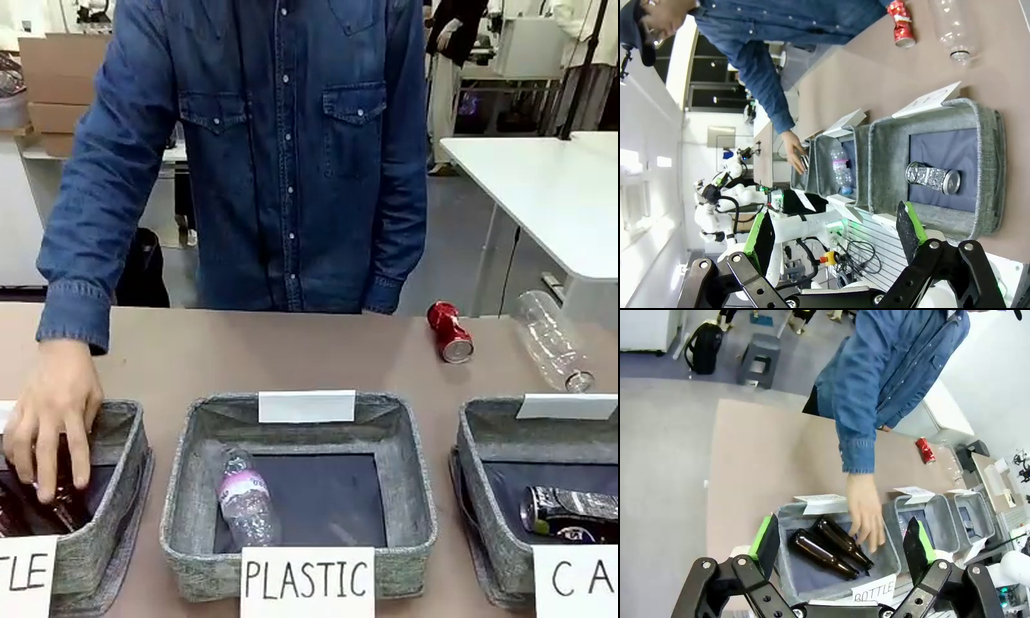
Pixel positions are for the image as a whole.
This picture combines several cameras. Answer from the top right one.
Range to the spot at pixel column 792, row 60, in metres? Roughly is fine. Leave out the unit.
4.58
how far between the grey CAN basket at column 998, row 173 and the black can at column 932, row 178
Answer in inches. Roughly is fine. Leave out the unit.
6
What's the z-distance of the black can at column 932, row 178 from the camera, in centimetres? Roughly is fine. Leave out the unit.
43
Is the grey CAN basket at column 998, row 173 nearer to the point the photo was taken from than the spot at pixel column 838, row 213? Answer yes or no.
yes
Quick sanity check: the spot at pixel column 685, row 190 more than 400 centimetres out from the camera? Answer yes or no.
yes
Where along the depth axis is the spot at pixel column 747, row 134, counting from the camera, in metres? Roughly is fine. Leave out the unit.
5.96
